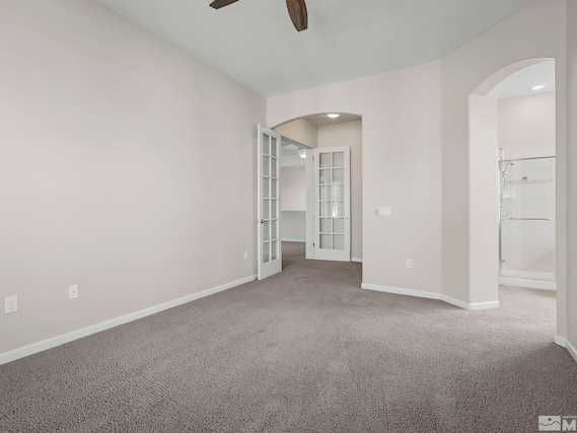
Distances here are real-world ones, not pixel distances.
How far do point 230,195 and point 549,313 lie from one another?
12.8 ft

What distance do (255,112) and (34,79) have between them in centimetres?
292

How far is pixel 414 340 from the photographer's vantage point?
2542 mm

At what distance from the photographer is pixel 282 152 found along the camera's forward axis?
8.36 m

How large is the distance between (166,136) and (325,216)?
4.10 m

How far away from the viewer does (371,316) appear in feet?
10.2

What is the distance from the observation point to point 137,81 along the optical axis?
2944 mm

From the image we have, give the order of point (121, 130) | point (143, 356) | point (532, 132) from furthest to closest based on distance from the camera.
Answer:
1. point (532, 132)
2. point (121, 130)
3. point (143, 356)

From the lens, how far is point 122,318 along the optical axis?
282 centimetres

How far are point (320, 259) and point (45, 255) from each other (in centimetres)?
516

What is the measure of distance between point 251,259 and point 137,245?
6.54 ft

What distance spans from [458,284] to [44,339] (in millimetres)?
4030

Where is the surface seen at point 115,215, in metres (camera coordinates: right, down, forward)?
(-1.63, -0.01, 2.75)

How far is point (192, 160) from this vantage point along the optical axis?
359 centimetres

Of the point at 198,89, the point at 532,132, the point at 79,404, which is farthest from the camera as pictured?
the point at 532,132

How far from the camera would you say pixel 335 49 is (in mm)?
3435

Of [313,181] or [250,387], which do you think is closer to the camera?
[250,387]

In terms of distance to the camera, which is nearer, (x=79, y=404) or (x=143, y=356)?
(x=79, y=404)

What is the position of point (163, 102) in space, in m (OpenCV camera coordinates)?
(-1.37, -1.24, 3.23)

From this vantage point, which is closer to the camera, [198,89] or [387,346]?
[387,346]

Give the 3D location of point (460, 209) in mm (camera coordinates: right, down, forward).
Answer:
(1930, -80, 3471)

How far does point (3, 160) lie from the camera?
2.04 metres

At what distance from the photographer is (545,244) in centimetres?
450
